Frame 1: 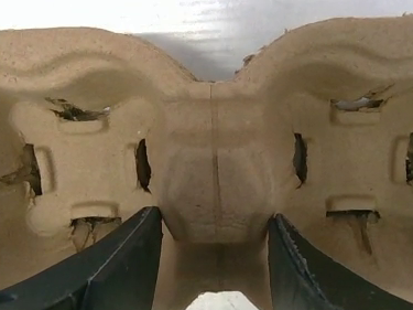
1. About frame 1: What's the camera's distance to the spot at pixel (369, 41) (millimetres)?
125
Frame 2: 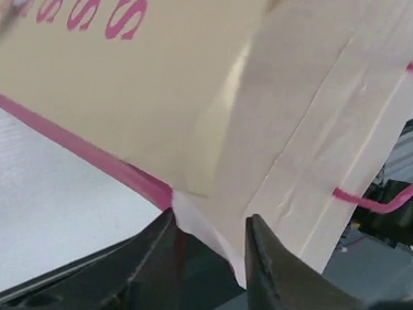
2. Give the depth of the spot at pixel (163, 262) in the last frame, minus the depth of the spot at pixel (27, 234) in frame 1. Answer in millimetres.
-76
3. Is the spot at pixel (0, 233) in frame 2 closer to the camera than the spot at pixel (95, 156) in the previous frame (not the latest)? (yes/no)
No
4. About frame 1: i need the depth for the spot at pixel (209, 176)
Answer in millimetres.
138
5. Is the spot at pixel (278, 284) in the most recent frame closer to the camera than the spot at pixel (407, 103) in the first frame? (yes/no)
Yes
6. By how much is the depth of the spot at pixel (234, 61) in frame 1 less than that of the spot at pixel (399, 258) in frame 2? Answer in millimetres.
621
